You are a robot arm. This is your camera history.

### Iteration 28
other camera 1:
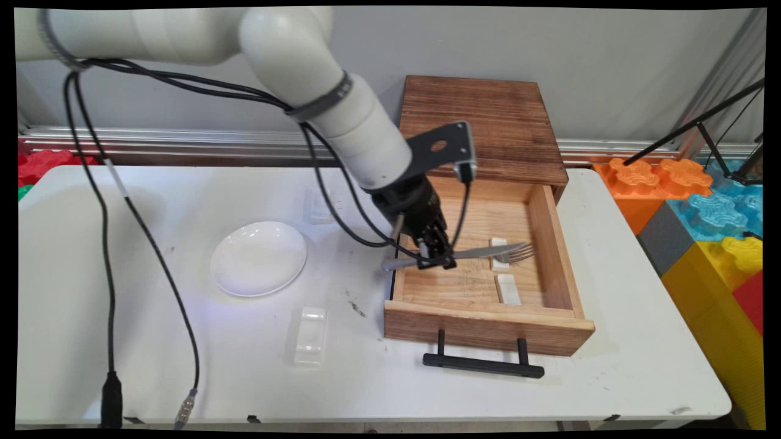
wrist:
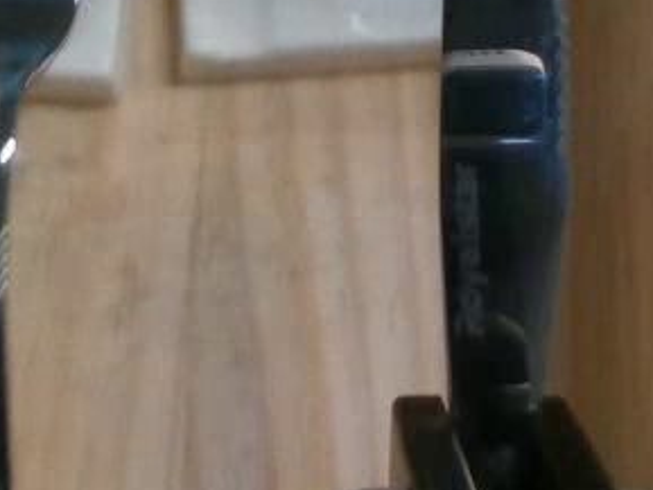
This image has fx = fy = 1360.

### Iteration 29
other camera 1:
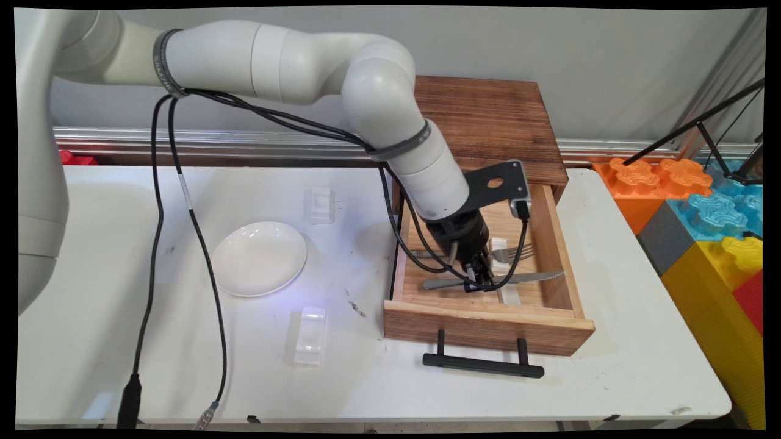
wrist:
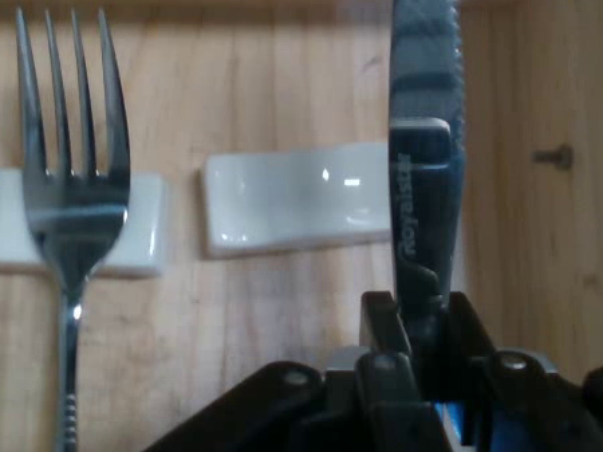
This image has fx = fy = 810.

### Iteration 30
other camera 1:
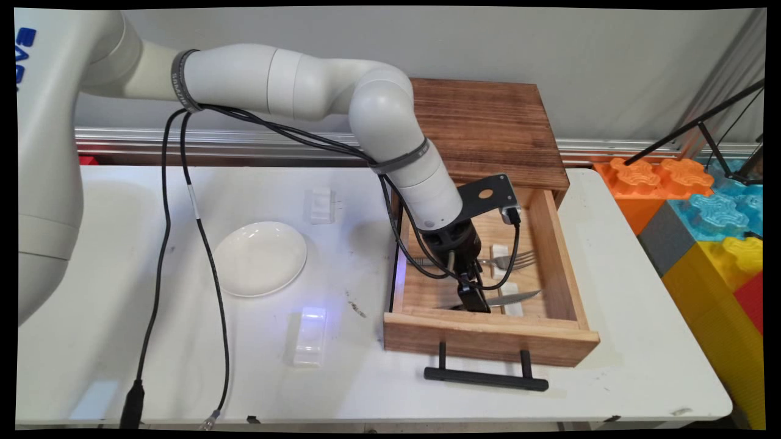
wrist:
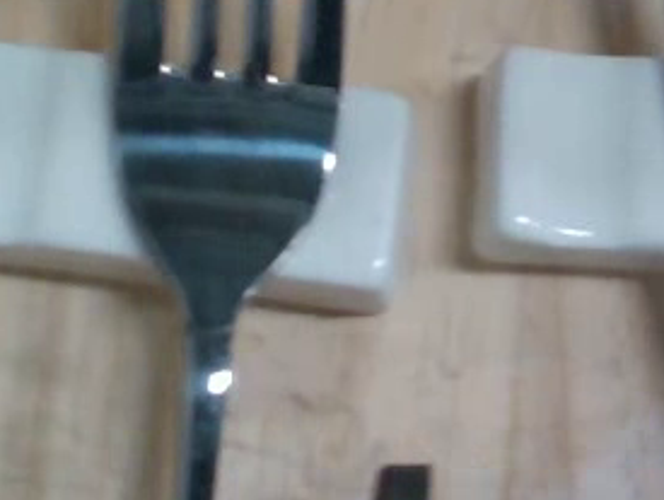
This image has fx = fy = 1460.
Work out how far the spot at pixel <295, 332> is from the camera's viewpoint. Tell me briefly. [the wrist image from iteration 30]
Approximately 226 mm.

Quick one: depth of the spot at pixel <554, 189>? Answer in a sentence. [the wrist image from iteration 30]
It's roughly 217 mm from the lens.

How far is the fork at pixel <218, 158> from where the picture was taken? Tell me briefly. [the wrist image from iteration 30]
About 210 mm.

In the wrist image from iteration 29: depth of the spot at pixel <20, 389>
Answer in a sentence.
The spot at pixel <20, 389> sits about 257 mm away.

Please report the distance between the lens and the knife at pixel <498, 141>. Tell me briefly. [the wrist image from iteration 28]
Around 169 mm.

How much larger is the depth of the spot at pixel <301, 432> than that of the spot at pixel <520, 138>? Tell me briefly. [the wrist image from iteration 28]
Something like 154 mm.

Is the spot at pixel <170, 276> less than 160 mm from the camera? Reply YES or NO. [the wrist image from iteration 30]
NO.

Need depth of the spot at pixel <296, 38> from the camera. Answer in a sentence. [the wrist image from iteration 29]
It's 285 mm away.

